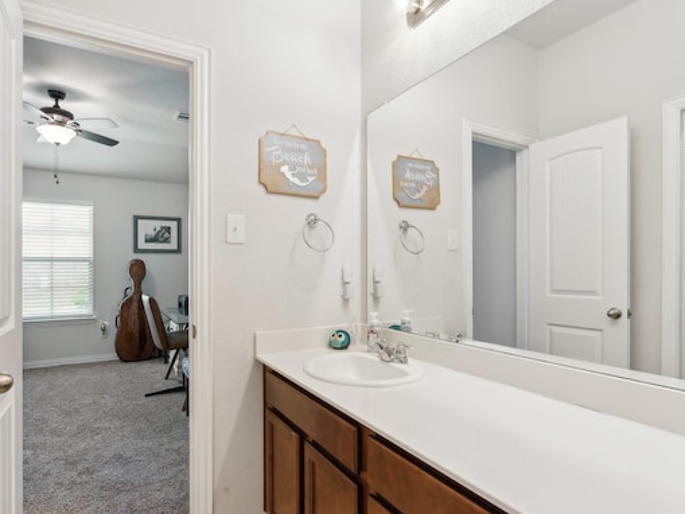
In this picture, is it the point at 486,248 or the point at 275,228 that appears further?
the point at 275,228

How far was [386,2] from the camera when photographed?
1884mm

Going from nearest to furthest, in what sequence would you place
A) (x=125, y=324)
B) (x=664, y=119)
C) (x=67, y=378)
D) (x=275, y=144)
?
(x=664, y=119) < (x=275, y=144) < (x=67, y=378) < (x=125, y=324)

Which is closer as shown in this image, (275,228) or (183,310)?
(275,228)

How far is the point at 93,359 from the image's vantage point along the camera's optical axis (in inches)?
191

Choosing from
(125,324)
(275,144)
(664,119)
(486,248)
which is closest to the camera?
(664,119)

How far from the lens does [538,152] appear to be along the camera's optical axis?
125 centimetres

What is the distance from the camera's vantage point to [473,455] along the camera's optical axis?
0.79 meters

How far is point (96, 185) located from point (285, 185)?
169 inches

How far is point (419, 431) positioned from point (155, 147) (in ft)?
13.1

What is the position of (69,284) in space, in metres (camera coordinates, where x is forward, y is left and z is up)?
(4.81, 3.37, -0.34)

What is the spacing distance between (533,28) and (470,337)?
1033 mm

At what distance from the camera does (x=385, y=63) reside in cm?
189

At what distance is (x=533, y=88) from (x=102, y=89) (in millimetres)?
2784

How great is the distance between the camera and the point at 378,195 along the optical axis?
194 centimetres

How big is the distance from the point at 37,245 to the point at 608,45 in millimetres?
5596

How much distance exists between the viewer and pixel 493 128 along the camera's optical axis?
1396 millimetres

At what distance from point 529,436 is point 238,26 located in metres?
1.84

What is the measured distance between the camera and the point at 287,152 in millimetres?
1800

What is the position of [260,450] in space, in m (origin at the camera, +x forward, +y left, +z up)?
(1.72, 0.36, -0.86)

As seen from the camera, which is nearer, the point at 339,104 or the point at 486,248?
the point at 486,248

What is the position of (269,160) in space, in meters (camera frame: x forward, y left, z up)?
(1.75, 0.32, 0.42)

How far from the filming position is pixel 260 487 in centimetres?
171
